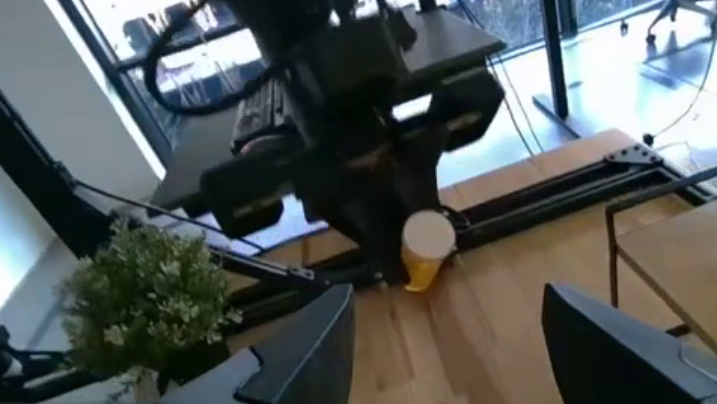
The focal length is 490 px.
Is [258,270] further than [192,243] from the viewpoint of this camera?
Yes

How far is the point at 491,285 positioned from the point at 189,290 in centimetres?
35.3

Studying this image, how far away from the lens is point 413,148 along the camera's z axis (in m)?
0.292

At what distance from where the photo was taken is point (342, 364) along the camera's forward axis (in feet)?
0.293

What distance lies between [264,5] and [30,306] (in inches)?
127.51

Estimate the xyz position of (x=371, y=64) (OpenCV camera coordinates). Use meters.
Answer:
(0.008, -0.075, 0.270)

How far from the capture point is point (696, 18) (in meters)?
3.124

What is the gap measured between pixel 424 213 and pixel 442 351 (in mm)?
314

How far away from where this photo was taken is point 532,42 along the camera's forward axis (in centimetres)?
350.6

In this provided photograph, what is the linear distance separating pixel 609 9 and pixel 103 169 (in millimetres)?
3646

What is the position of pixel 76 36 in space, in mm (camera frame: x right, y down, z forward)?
(-1700, -998, 3177)

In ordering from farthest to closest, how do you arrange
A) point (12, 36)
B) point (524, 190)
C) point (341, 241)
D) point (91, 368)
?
point (12, 36) > point (341, 241) > point (524, 190) > point (91, 368)

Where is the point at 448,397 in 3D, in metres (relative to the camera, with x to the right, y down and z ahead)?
(0.092, 0.200, 0.487)

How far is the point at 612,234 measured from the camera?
0.385 metres

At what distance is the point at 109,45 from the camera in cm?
343.7

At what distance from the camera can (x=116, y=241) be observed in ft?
1.793

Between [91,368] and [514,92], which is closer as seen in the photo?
[91,368]

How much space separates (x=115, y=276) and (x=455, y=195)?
1.625ft

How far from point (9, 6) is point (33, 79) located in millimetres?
388

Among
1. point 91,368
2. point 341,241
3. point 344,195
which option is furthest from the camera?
point 341,241

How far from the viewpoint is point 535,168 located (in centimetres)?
77.4

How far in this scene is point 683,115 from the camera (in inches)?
89.96

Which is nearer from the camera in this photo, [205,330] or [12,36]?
[205,330]
